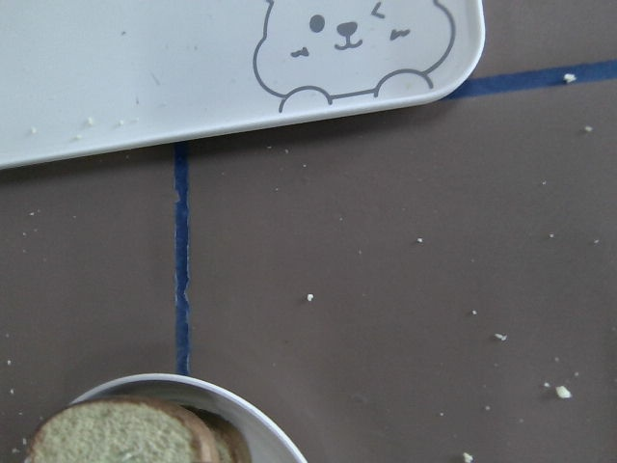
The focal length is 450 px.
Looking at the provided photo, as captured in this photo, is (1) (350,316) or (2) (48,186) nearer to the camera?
(1) (350,316)

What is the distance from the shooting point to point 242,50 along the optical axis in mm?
275

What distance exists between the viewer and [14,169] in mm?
310

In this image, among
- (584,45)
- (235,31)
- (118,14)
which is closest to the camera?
(584,45)

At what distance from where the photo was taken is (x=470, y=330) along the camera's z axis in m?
0.24

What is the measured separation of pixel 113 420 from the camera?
22.9cm

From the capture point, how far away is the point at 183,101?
28.1 cm

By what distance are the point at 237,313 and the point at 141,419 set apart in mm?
75

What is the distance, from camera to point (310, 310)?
0.26 meters

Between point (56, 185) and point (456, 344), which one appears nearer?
point (456, 344)

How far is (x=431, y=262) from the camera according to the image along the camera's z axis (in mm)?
243

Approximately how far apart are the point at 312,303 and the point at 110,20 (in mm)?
231

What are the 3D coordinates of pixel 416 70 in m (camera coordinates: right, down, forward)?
(0.060, -0.089, 0.249)

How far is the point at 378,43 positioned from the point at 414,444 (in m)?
0.22

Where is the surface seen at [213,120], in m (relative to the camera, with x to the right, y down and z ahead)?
(-0.060, -0.068, 0.276)

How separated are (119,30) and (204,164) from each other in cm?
11.3

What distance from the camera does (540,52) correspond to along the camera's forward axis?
0.24 m

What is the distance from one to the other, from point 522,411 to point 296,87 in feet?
0.71

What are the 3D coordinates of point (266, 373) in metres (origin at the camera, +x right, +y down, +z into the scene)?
(-0.025, 0.084, 0.260)

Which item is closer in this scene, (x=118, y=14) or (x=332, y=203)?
(x=332, y=203)

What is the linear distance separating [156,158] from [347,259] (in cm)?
13.8

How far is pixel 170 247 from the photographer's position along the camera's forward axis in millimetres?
279

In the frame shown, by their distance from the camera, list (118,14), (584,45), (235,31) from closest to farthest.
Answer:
1. (584,45)
2. (235,31)
3. (118,14)
